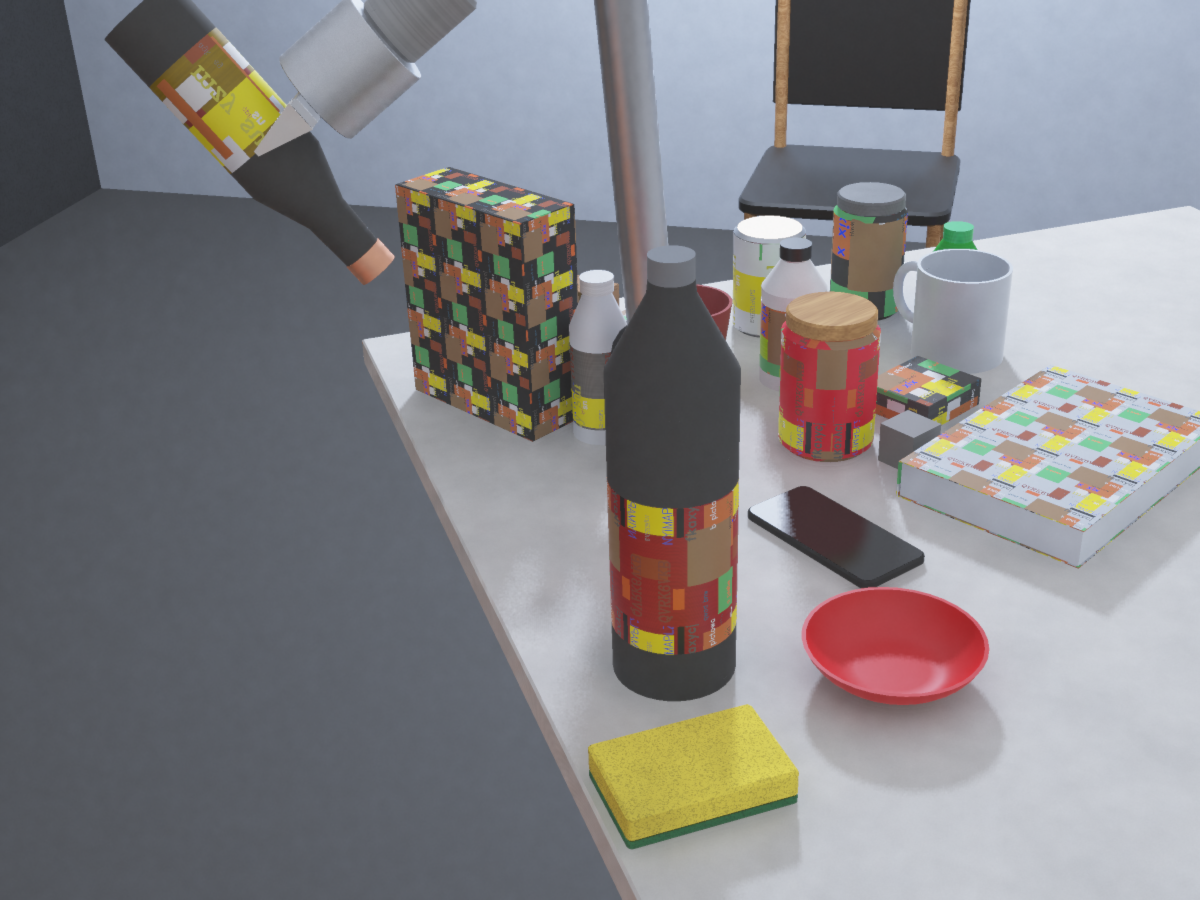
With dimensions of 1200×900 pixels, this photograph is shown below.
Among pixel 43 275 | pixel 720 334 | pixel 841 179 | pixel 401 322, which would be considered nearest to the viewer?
pixel 720 334

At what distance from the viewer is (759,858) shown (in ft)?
2.90

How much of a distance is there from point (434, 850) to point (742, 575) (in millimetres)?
1107

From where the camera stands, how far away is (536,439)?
4.451 ft

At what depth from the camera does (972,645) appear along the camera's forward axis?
103.1 centimetres

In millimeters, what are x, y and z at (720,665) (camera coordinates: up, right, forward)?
(-149, 83, 1018)

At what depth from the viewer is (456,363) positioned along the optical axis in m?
1.39

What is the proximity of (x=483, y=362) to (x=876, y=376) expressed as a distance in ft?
1.17

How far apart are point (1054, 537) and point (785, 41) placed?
92.53 inches

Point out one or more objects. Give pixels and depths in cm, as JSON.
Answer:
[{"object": "box", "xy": [926, 390], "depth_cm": 136.0}, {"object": "block", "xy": [905, 436], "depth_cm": 127.0}]

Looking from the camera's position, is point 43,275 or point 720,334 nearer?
point 720,334

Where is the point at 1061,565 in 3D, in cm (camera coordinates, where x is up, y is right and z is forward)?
(-9.0, 36.0, 115.1)

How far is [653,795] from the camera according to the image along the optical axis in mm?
898

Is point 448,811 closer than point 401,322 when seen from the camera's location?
Yes

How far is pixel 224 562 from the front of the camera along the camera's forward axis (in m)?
2.77

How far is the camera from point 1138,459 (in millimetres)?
1224

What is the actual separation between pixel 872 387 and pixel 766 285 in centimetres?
17.4

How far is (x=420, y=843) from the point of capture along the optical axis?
210.6cm
